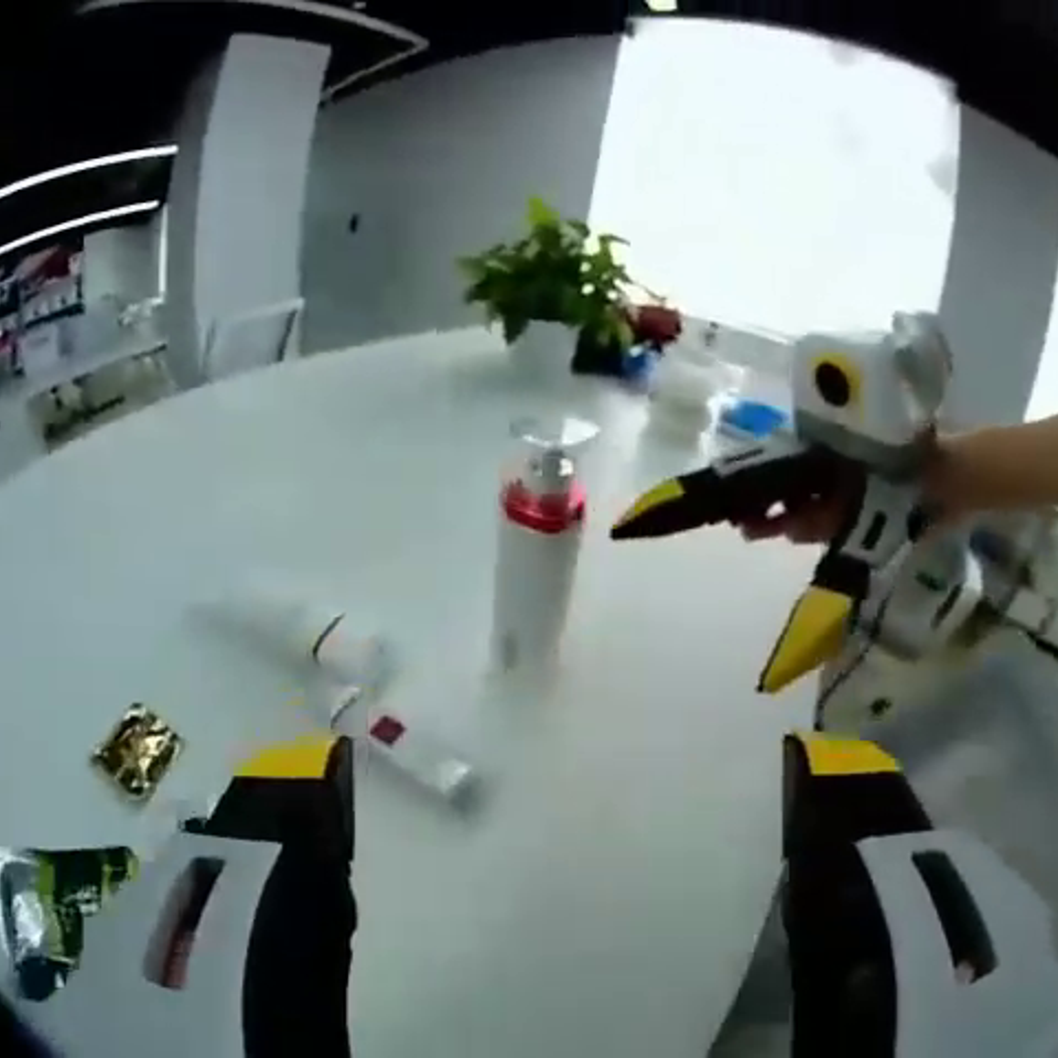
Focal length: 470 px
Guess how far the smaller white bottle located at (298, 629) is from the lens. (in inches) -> From the viewpoint of this photo, the smaller white bottle located at (298, 629) is 11.0 inches away.
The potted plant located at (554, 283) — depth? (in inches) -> Relative to the camera, the potted plant located at (554, 283) sits at a depth of 32.1 inches.
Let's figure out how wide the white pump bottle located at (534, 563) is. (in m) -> From the image, the width of the white pump bottle located at (534, 563) is estimated at 0.044 meters.
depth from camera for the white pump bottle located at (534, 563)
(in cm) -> Measured from the camera, the white pump bottle located at (534, 563) is 24.6 centimeters away.
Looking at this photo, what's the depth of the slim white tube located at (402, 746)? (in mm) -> Along the camera's viewing axis, the slim white tube located at (402, 746) is 220 millimeters out.
